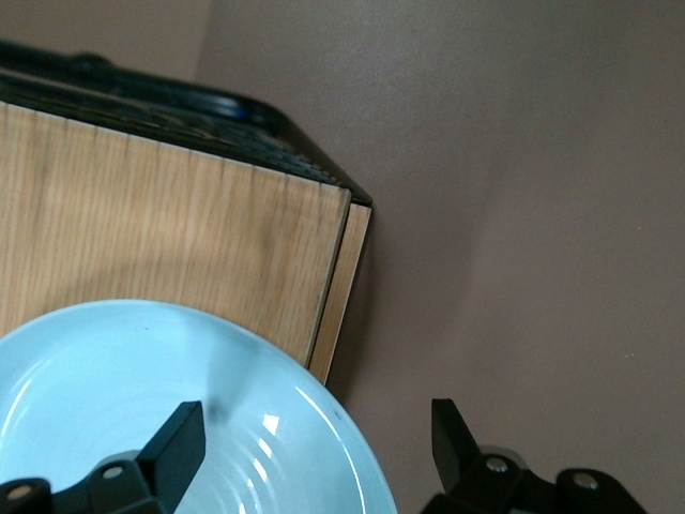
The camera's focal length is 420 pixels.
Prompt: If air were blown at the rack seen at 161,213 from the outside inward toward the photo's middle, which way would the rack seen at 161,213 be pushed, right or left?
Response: right

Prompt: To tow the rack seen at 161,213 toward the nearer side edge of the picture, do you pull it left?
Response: yes

